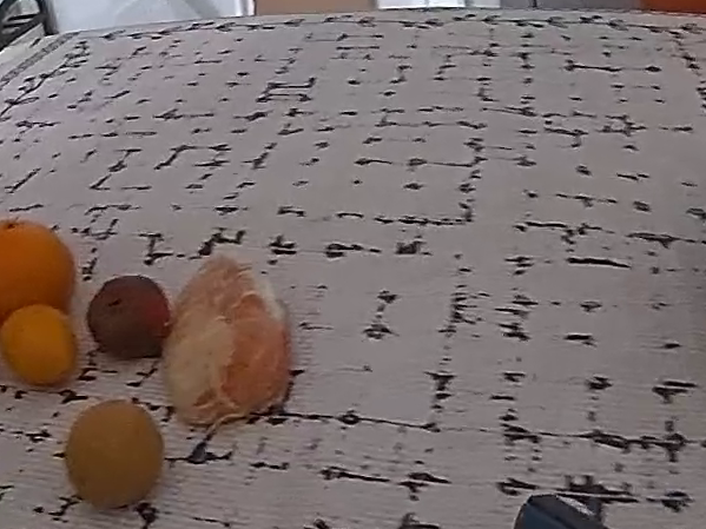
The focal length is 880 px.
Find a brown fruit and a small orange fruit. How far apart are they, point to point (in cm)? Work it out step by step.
Brown fruit: at (127, 316), depth ≈ 27.0 cm
Small orange fruit: at (15, 263), depth ≈ 28.5 cm
Offset across the image ≈ 4.2 cm
Depth offset = 28.5 - 27.0 = 1.5 cm
Distance = √(offset across the image² + depth offset²) = √(4.2² + 1.5²) = 4.5 cm
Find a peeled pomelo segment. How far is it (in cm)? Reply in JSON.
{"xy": [225, 354], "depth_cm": 24.4}
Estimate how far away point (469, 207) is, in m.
0.313
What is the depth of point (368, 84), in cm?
43.9
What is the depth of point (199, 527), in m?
0.214
